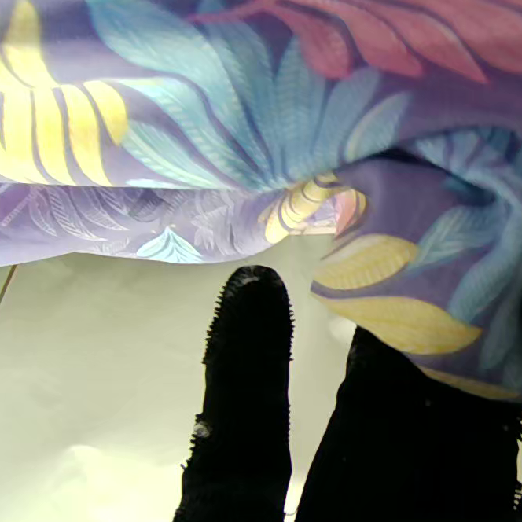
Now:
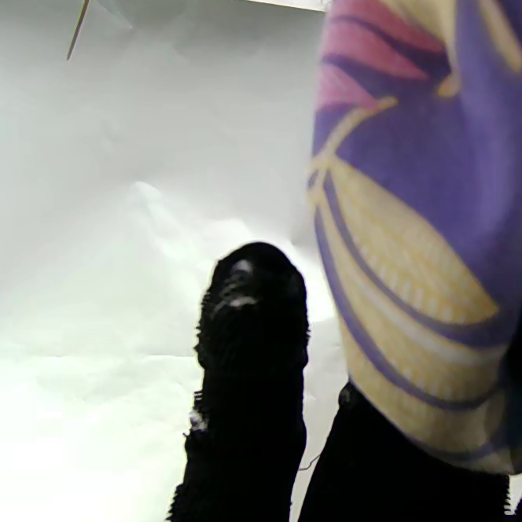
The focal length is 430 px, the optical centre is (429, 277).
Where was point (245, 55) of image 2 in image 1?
[198, 275]
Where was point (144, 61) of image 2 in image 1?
[81, 304]
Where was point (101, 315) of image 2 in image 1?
out of view
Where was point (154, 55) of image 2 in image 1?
[94, 295]
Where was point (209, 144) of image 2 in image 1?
[158, 378]
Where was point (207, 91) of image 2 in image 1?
[155, 321]
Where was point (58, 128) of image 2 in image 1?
out of view
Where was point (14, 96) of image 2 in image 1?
out of view
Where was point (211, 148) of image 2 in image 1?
[160, 383]
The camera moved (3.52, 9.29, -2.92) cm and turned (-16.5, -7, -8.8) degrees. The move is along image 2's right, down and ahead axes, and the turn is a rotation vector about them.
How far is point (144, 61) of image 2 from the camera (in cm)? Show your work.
In image 1: (81, 304)
Lens distortion: small
Without the rotation = (81, 304) rotated by (16.5, 7, 8.8) degrees = (158, 134)
Shift in y = 134 - 61 = 73 px
Pixels from centre = 134 - 277 = -143 px
Depth = (focal length × move down - pixels from centre × move ahead) / shift = (430 × 9.29 - (-143) × (-2.92)) / 73 = (3994.7 - 417.56) / 73 = 3577.14 / 73 = 49.0 cm
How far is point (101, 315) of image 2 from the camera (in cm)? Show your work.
In image 1: out of view, so can't triangulate
Depth ≈ 51.2 cm
